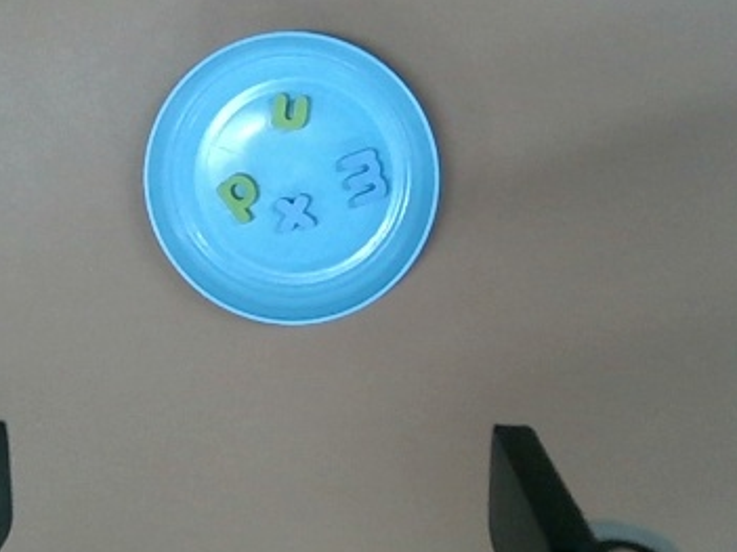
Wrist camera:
How far apart sideways are the gripper tips and the blue plate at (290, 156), and in what direction (centimeters)?
right by 0.3 cm
How far away along the pointing direction is the blue plate from the gripper fingertips (centimeters)?
41.0 cm
